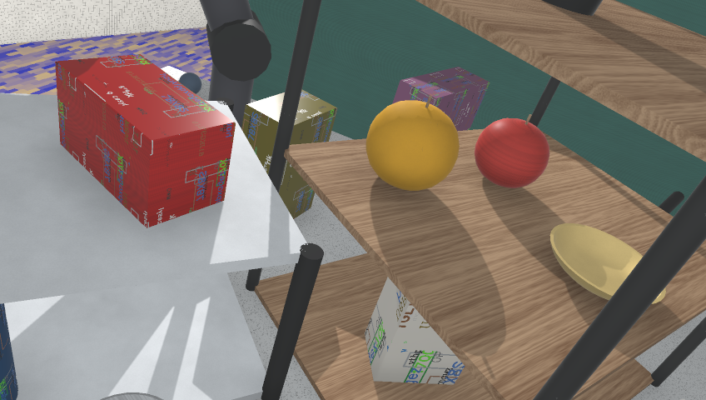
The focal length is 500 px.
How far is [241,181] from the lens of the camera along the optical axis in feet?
1.377

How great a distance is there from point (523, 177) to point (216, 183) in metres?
0.291

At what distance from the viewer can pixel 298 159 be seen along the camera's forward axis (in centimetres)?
45.8

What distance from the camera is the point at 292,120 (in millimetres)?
451

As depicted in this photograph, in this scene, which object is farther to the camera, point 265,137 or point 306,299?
point 265,137

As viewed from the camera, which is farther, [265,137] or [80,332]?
[265,137]

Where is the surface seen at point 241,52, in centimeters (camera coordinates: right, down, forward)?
(-15.2, -20.1, 68.9)

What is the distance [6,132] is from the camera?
390mm

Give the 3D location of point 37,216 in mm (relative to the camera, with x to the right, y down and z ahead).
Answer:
(-205, 11, 327)

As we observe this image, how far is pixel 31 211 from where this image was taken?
32.9 cm

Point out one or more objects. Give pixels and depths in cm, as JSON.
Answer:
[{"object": "bowl", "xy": [594, 258], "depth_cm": 44.6}, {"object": "ball", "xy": [191, 82], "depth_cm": 88.7}, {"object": "box", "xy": [143, 136], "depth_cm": 31.0}]

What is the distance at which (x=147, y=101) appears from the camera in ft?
1.132

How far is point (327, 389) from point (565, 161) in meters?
0.397

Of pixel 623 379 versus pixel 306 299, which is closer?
pixel 306 299

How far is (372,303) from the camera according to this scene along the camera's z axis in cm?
59.0

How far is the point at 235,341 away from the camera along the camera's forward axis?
1.620ft

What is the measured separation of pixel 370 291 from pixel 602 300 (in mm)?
272

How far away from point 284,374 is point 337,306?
0.143 metres
